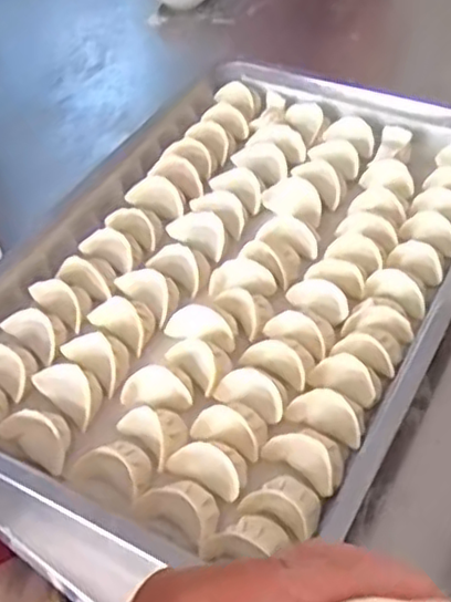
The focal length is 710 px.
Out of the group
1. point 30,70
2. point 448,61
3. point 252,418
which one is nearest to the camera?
point 252,418

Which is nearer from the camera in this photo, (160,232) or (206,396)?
(206,396)

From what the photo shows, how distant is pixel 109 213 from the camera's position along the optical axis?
2.167ft

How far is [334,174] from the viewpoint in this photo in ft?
2.156

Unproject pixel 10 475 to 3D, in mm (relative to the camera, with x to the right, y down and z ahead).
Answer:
(-139, 113, 470)

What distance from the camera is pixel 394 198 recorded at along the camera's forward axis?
624 mm

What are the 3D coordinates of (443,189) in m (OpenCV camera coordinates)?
(0.196, -0.100, 0.620)

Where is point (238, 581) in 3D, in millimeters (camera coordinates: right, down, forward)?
(4, 90, 228)

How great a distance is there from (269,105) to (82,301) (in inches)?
12.06

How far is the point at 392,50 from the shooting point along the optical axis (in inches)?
59.92

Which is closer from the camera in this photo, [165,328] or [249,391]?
[249,391]

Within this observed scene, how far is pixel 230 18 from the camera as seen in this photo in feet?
3.075

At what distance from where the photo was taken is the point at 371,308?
0.542 metres

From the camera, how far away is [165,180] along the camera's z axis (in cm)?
66.6

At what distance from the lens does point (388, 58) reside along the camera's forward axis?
1.533 meters

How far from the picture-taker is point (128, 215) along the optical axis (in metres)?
0.653

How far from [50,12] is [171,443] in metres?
0.760

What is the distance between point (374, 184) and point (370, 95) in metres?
0.124

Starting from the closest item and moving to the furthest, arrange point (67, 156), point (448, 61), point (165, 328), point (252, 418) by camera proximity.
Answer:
1. point (252, 418)
2. point (165, 328)
3. point (67, 156)
4. point (448, 61)

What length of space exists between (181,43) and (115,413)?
1.900 feet

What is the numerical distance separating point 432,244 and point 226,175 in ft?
0.690

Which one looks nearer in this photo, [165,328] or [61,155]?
[165,328]

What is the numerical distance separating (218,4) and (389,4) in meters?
0.682
